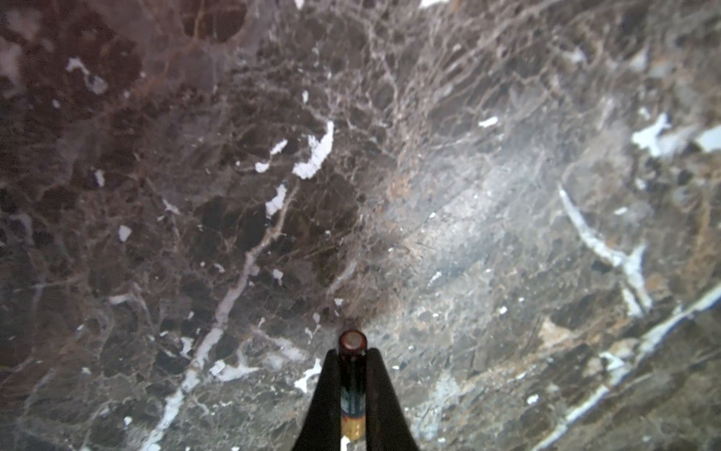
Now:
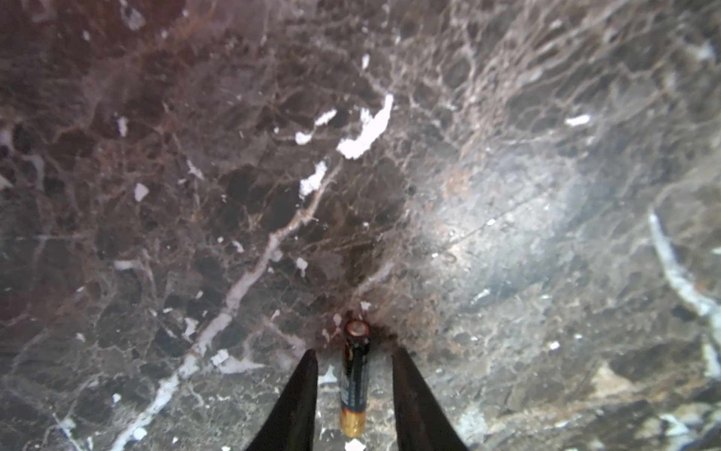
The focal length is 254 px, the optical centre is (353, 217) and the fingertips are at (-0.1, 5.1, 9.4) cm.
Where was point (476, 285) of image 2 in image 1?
[429, 269]
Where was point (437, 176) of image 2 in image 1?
[381, 183]
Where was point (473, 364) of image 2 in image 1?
[438, 337]
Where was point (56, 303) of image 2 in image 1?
[59, 344]
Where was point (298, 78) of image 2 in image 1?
[250, 117]
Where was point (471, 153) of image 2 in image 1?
[406, 160]
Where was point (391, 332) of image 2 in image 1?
[365, 321]
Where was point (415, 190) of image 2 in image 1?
[365, 197]
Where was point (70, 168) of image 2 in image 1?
[57, 221]
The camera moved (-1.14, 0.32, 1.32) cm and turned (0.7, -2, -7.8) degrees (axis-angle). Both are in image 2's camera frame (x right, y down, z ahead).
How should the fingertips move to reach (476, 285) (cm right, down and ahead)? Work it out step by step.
In image 1: (429, 269)
Lens distortion: small
Without the rotation = (429, 269) rotated by (-0.7, 2, 7.8) degrees = (431, 283)
Parallax in x = 431 - 476 = -45 px
Pixels from centre = 431 - 353 = 78 px
Depth = (focal length * move right - pixels from centre * move ahead) / parallax = (254 * (-1.14) - 78 * 1.32) / (-45) = (-289.56 - 102.96) / (-45) = -392.52 / (-45) = 8.7 cm
Right of the camera ~ 4.3 cm
Down from the camera ~ 2.2 cm
Offset = (right, down, depth) - fingertips = (4.3, 2.2, 8.7) - (-0.1, 5.1, 9.4) = (4.4, -2.9, -0.7) cm
Would the fingertips close on that exact spot? no
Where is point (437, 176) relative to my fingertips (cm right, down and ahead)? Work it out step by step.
In image 1: (381, 183)
Lens distortion: small
Without the rotation = (381, 183) rotated by (-0.7, 2, 7.8) degrees = (394, 191)
Parallax in x = 394 - 437 = -43 px
Pixels from centre = 394 - 353 = 41 px
Depth = (focal length * move right - pixels from centre * move ahead) / parallax = (254 * (-1.14) - 41 * 1.32) / (-43) = (-289.56 - 54.12) / (-43) = -343.68 / (-43) = 8.0 cm
Right of the camera = (x - centre x) * depth / focal length = (437 - 353) * 8.0 / 254 = 2.6 cm
Down from the camera = (y - centre y) * depth / focal length = (176 - 217) * 8.0 / 254 = -1.3 cm
Offset = (right, down, depth) - fingertips = (2.6, -1.3, 8.0) - (-0.1, 5.1, 9.4) = (2.7, -6.4, -1.4) cm
Would the fingertips close on that exact spot? no
